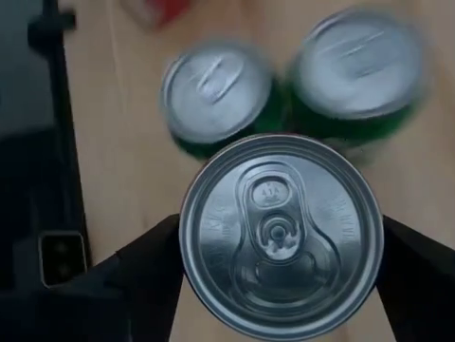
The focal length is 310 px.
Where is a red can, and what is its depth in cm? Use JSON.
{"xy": [152, 18], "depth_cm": 30.9}
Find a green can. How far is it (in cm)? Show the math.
Location: (356, 77)
Edges: (300, 51), (415, 109)
Size in pixels = sqrt((415 - 300)**2 + (109 - 51)**2) = 129 px
Real size ~ 5.9 cm
Distance = focal length * real size / size in pixels = 310 * 5.9 / 129 = 14.2 cm
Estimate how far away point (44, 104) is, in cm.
33.3
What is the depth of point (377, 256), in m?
0.083
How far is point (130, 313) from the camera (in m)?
0.062
